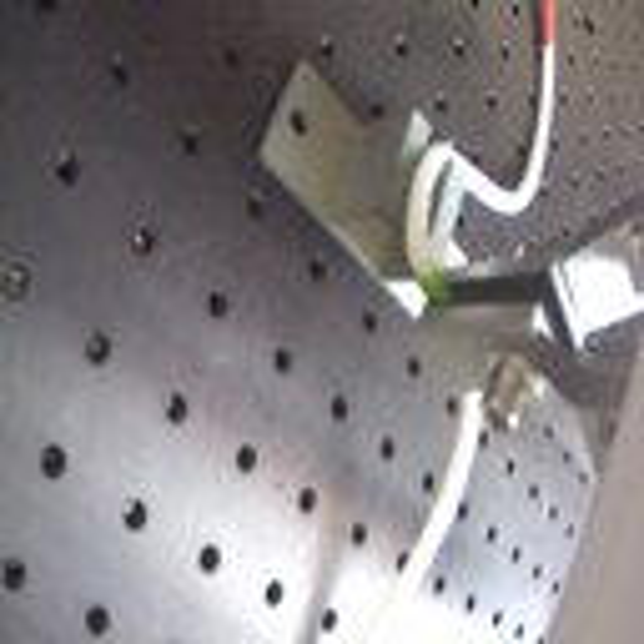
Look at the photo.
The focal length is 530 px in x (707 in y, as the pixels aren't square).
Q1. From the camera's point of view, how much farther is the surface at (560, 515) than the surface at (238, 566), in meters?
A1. 0.106

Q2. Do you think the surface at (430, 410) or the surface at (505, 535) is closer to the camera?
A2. surface at (430, 410)

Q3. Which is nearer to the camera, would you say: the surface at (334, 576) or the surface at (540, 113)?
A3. surface at (334, 576)

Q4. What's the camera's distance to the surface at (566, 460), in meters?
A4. 0.261

